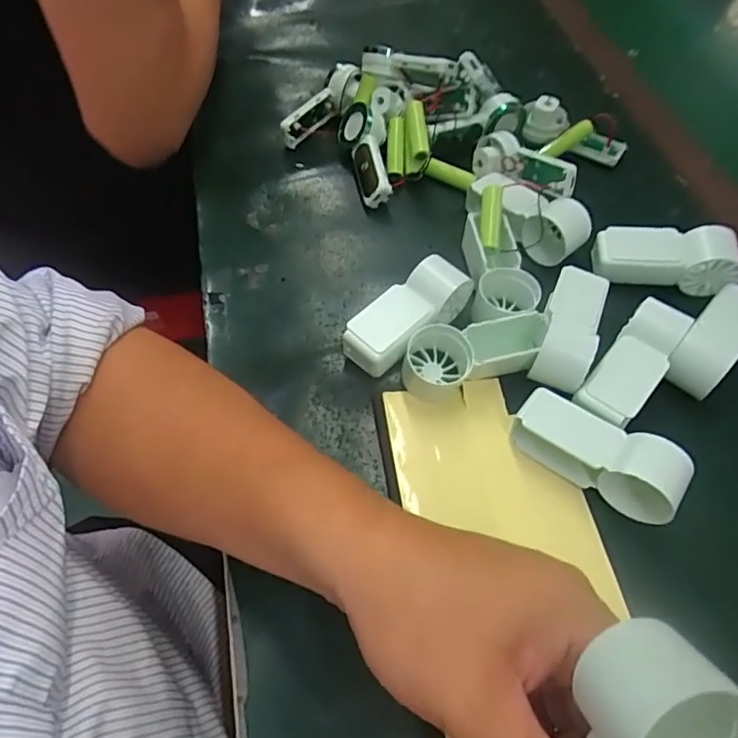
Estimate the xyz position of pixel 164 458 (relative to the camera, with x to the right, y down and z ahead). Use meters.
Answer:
(-0.096, 0.042, 0.259)

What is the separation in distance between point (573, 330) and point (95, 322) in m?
0.271

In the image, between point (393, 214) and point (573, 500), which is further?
point (393, 214)

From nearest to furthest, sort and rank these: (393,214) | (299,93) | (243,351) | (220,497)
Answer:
1. (220,497)
2. (243,351)
3. (393,214)
4. (299,93)

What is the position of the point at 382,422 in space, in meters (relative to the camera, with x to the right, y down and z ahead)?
(0.008, 0.033, 0.334)

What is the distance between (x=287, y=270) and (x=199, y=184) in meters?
0.131

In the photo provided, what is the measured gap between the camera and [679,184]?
453mm

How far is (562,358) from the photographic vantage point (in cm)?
33.0

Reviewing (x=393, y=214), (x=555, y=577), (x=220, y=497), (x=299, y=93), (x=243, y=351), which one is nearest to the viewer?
(x=555, y=577)

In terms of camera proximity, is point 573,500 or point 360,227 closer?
point 573,500

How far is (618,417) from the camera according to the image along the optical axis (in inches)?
12.45

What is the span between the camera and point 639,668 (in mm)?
165

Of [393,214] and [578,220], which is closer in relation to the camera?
[578,220]

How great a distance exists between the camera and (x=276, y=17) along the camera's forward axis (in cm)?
63.3

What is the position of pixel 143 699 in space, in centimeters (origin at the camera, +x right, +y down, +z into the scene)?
(-11.1, 16.2, 27.1)

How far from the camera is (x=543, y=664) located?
0.181 metres

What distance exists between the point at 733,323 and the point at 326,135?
340 mm

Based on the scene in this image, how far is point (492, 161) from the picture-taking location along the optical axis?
0.435 m

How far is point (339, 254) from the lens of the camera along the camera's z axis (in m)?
0.415

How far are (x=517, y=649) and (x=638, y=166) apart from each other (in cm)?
42.8

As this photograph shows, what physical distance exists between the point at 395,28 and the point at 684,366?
584 mm

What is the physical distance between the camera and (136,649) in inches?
11.19

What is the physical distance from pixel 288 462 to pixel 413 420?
0.114 metres
